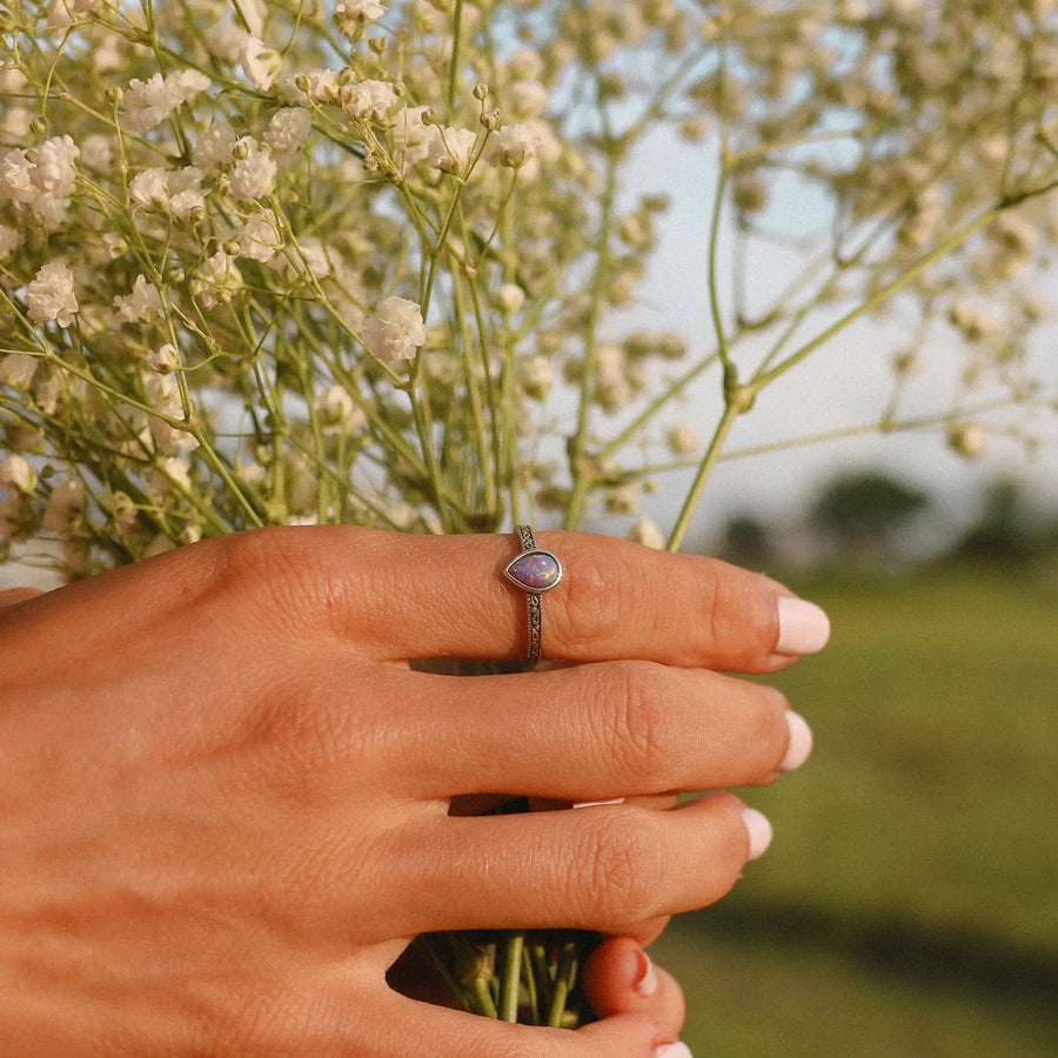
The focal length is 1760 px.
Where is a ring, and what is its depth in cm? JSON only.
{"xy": [534, 583], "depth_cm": 23.1}
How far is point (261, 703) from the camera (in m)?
0.23
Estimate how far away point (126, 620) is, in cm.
23.4
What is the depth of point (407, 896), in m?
0.22
